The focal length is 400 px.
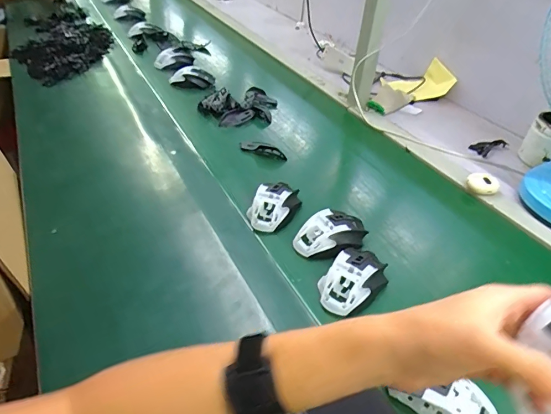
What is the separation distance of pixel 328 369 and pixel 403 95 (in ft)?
2.826

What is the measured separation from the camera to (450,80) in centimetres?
102.8

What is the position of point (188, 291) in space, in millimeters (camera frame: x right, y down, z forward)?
(-110, 108, 512)

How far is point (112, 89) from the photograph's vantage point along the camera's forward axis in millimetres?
938

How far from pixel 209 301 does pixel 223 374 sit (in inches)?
9.50

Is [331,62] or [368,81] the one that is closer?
[368,81]

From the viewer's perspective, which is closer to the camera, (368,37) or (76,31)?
(368,37)

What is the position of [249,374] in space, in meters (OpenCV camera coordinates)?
(-0.017, 0.113, 0.270)

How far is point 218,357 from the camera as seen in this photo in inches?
11.16

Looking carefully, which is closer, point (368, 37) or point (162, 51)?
point (368, 37)

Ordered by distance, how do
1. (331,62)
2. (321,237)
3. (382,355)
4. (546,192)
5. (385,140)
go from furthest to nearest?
(331,62) > (385,140) > (546,192) > (321,237) > (382,355)

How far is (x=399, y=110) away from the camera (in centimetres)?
97.0

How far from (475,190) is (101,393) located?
66.9cm

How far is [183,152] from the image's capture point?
2.572 ft

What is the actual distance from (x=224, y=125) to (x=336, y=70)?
1.557 ft

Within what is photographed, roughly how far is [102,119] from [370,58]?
0.603 meters

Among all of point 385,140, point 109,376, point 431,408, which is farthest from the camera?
point 385,140

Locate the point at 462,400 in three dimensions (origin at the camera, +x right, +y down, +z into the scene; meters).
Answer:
(0.183, 0.189, 0.393)

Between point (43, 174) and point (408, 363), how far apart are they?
0.714 m

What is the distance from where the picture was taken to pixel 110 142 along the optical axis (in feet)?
2.672

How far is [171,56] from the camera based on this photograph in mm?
1123

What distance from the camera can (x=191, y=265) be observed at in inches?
21.16

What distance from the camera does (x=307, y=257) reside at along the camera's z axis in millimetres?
572
